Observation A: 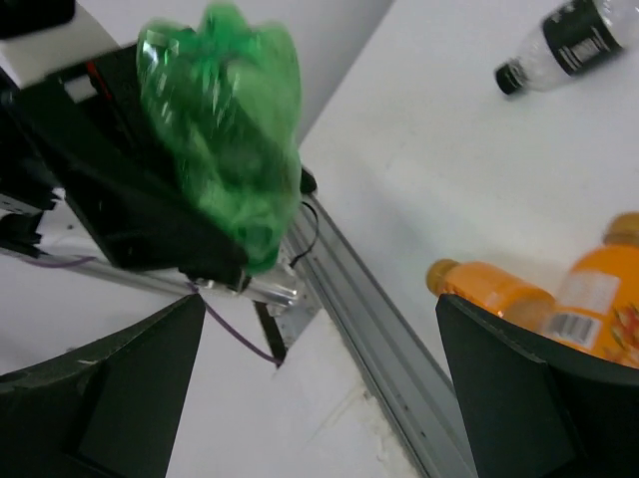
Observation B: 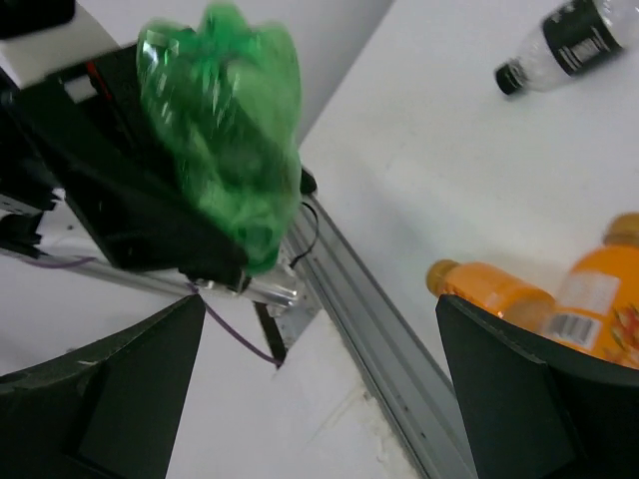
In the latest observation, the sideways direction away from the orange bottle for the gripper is left.
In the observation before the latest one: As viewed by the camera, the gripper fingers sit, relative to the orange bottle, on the left.
